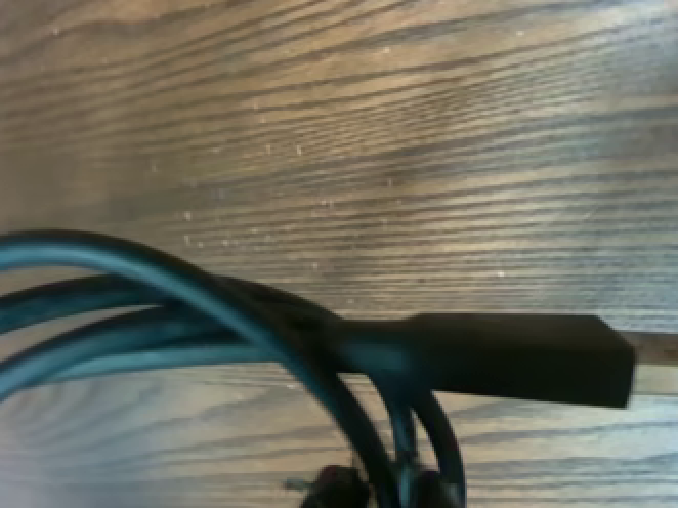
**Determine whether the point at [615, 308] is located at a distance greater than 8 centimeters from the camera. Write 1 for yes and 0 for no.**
1

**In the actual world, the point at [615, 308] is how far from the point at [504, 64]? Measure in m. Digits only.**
0.077

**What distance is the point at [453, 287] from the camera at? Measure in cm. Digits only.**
21.6

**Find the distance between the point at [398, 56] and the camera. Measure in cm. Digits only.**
19.6

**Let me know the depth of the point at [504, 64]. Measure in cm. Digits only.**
18.0

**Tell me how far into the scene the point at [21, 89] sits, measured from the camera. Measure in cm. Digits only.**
29.3

